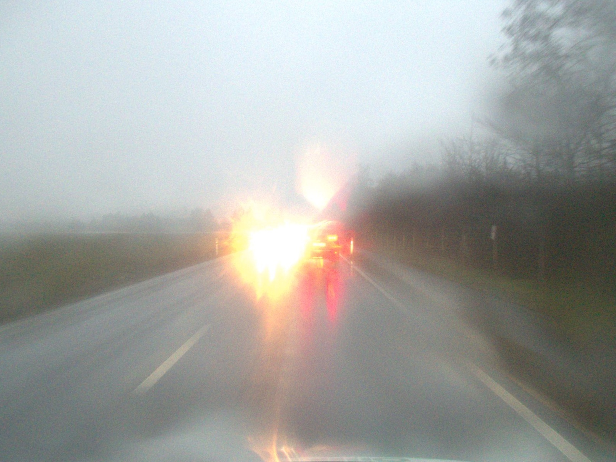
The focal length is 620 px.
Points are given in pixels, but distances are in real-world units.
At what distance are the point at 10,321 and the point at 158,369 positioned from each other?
6.67 m

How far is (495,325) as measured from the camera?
10.8 m

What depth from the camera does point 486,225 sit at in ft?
80.1

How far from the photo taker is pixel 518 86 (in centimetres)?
1518

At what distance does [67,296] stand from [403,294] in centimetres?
854

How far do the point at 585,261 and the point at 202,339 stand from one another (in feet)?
42.5

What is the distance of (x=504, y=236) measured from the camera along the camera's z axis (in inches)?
989

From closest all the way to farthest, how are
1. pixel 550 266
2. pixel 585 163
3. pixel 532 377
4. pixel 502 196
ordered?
pixel 532 377 → pixel 585 163 → pixel 550 266 → pixel 502 196

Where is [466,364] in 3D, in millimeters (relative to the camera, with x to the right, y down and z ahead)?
(1807, 1446, 7037)

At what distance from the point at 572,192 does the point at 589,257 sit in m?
4.25

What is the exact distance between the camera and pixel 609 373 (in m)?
7.55

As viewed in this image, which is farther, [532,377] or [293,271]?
[293,271]

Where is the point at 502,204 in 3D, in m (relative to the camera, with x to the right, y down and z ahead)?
(7.63, -0.98, 24.14)

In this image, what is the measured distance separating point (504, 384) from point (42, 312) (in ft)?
34.0

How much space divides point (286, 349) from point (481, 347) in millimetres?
2742

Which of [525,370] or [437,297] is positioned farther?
[437,297]

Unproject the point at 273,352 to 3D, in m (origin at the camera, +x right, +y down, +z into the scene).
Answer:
(-0.42, 1.42, 7.67)

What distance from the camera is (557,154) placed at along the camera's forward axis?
80.1 ft

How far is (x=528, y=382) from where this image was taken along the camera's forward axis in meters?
6.52

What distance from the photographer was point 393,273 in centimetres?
2047

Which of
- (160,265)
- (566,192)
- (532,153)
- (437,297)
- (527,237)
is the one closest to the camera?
(437,297)

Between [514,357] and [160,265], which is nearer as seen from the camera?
[514,357]

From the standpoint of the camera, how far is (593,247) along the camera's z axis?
16308mm
